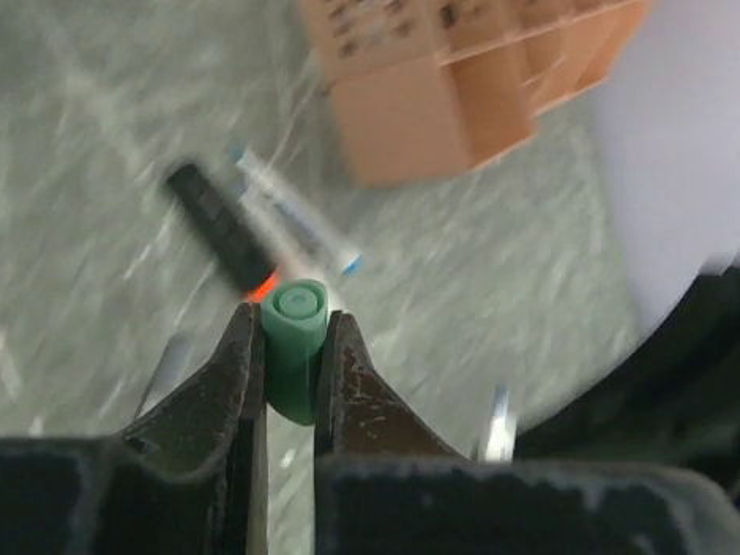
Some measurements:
Q: Is the spot at (680, 136) less than 130 centimetres away from where the picture was taken?
A: yes
Q: Find out if the spot at (571, 226) is farther than 50 centimetres from the camera
A: yes
Q: What's the range from the camera to the spot at (600, 339)? Give it in cm. No need to be exact. Say it as you would aloud.
A: seventy centimetres
Q: Taking the spot at (179, 462) as the reference, how far behind it is the spot at (164, 191) in depth? Give it in cm. No need to be exact. Say it as you would aloud.
A: twenty-six centimetres
